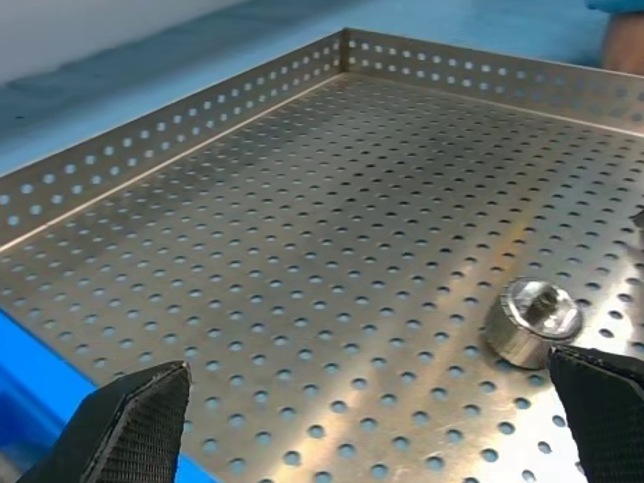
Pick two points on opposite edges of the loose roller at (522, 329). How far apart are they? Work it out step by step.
True size ≈ 4.6 cm
Opposite edges: (497, 355), (563, 289)
Apparent size = √((563 - 497)² + (355 - 289)²) = 93 px
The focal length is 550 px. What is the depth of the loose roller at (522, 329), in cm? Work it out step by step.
Distance = focal length · true size / apparent size = 550 · 4.6 / 93 = 27.2 cm
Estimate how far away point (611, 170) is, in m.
0.398
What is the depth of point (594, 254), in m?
0.324
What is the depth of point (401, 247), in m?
0.338
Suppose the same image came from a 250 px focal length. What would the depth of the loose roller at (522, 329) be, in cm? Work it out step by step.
Distance = focal length · true size / apparent size = 250 · 4.6 / 93 = 12.4 cm
